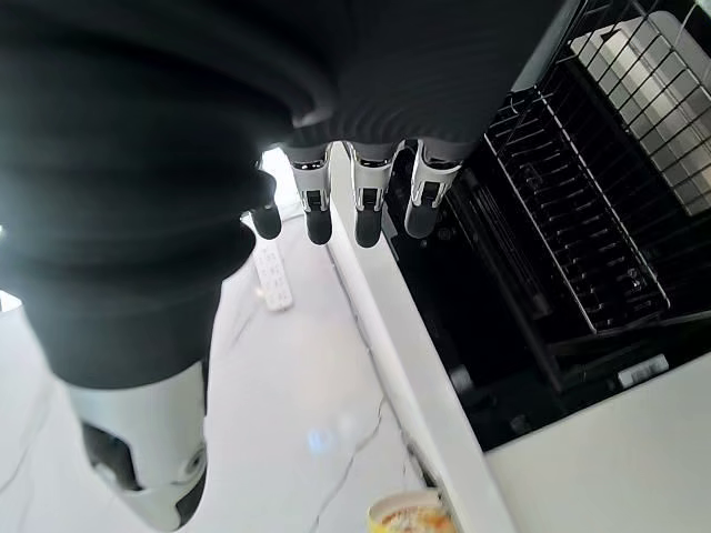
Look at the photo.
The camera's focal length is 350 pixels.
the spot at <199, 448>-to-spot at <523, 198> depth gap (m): 0.377
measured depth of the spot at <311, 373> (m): 0.866
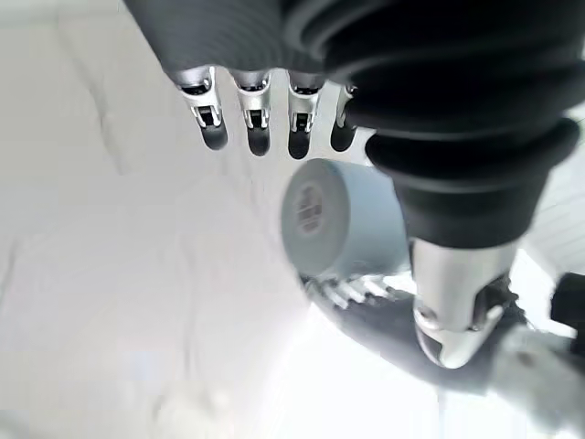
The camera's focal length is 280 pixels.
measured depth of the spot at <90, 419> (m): 0.595
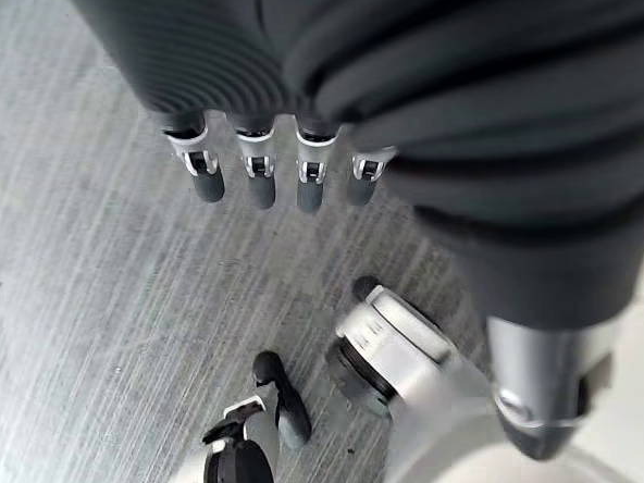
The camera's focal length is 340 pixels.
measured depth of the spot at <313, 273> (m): 0.630
